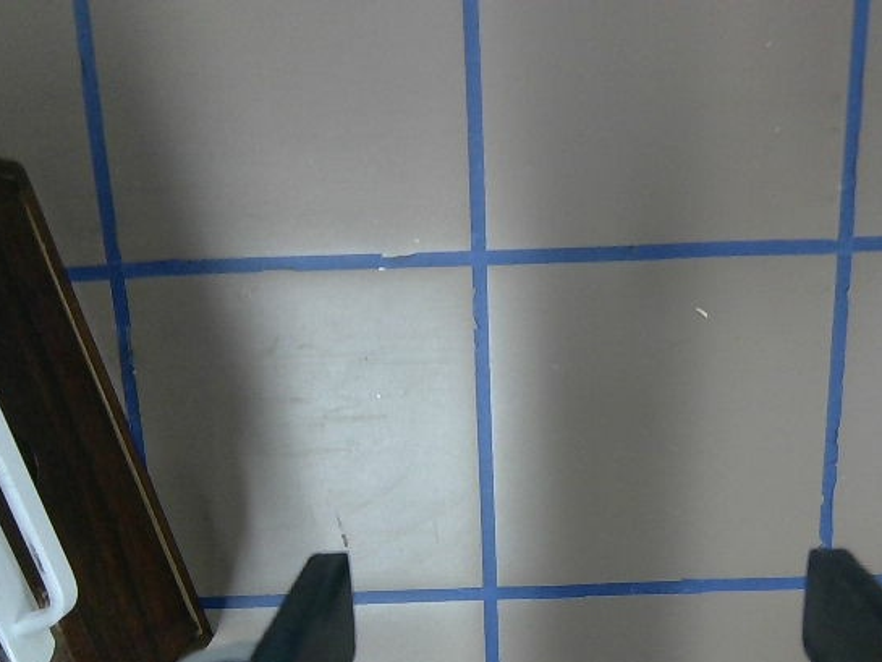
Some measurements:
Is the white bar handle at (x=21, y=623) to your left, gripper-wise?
Yes

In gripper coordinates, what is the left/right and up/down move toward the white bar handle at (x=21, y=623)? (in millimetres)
Aligning the claw with the white bar handle at (x=21, y=623) in the tool frame takes 247 millimetres left and 109 millimetres down.

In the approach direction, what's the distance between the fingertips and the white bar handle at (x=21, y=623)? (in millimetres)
Only counting the approach direction, the white bar handle at (x=21, y=623) is forward of the fingertip plane by 166 millimetres.

